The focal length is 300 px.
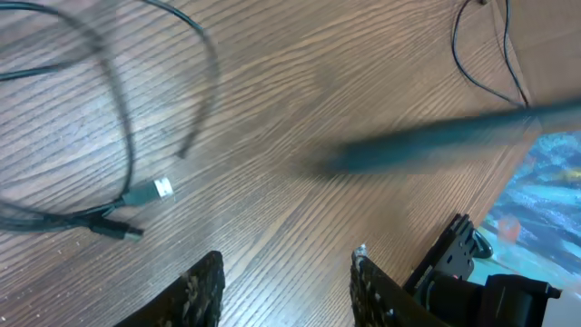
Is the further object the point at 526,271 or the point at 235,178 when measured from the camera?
the point at 526,271

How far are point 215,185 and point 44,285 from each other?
6.10 inches

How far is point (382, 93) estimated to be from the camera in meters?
0.43

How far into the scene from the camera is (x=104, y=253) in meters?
0.25

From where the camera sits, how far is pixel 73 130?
245 millimetres

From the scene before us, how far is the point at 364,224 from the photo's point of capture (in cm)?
39.8

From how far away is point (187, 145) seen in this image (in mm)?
290

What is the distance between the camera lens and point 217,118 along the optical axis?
0.31m

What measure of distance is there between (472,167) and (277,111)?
0.41 m

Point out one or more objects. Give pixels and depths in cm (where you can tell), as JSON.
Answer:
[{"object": "small plug", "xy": [156, 190], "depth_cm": 27.4}, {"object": "blurred dark strand", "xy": [436, 143]}]

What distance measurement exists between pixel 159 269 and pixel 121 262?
0.106ft

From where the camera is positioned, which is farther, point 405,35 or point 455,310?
point 405,35

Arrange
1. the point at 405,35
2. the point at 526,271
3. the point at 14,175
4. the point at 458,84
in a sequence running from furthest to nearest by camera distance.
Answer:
the point at 526,271
the point at 458,84
the point at 405,35
the point at 14,175

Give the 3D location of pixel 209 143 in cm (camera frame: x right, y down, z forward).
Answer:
(-8.4, -2.1, 30.1)

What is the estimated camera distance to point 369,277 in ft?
0.25

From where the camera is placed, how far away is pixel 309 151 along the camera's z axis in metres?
0.36

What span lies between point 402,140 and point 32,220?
17.25 inches

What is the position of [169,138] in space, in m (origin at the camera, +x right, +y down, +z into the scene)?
(-0.117, -0.024, 0.282)
